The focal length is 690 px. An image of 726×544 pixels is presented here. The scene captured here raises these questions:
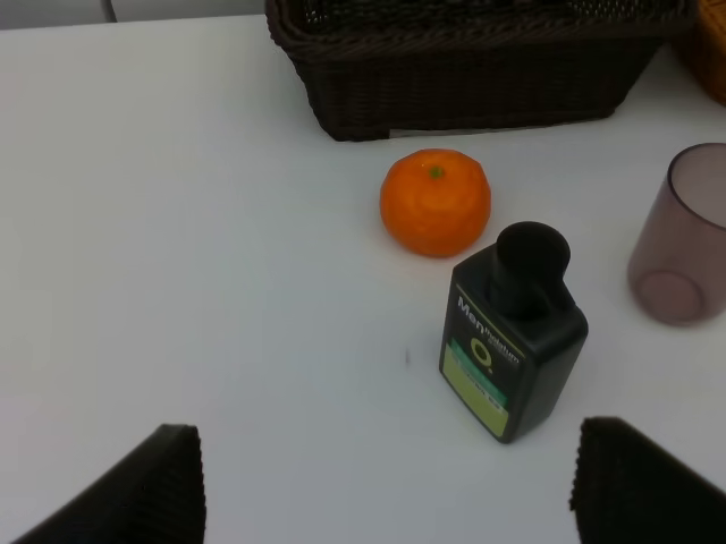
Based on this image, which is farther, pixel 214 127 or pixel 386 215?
pixel 214 127

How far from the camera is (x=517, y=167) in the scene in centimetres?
52.1

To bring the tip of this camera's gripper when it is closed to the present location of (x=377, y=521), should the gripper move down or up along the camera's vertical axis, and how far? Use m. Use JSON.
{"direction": "down", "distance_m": 0.098}

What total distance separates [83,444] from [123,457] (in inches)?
0.94

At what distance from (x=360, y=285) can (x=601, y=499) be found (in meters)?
0.346

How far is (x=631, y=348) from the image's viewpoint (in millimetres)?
425

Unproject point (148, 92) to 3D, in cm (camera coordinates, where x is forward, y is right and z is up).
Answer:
(56.5, -18.0, 15.0)

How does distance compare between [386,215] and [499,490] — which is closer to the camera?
[499,490]

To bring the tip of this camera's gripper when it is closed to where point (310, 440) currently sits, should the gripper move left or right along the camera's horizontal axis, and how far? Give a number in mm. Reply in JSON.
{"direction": "left", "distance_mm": 37}

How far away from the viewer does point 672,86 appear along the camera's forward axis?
580 mm

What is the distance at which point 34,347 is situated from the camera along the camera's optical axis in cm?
42.1

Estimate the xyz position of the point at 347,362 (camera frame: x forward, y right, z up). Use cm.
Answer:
(41.8, -1.3, -5.2)

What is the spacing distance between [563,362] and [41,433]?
0.936 ft

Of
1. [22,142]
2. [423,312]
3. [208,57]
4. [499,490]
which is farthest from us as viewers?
[208,57]

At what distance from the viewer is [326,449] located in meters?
0.384

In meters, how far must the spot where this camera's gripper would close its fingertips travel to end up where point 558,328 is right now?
0.205

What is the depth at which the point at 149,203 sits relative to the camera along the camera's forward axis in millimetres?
493

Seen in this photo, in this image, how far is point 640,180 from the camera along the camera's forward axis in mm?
512

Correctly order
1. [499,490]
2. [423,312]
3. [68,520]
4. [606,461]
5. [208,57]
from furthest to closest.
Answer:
[208,57] → [423,312] → [499,490] → [606,461] → [68,520]

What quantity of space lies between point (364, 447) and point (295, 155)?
240 millimetres

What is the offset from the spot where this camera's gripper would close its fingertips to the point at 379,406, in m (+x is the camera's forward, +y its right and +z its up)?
(0.277, 0.003, -0.046)

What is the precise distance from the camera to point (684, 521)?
87mm

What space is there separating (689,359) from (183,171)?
36.7cm

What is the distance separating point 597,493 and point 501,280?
0.198 m

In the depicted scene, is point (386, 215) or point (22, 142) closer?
point (386, 215)

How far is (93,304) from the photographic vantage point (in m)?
0.440

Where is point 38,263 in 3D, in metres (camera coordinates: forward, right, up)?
(0.459, -0.219, 0.009)
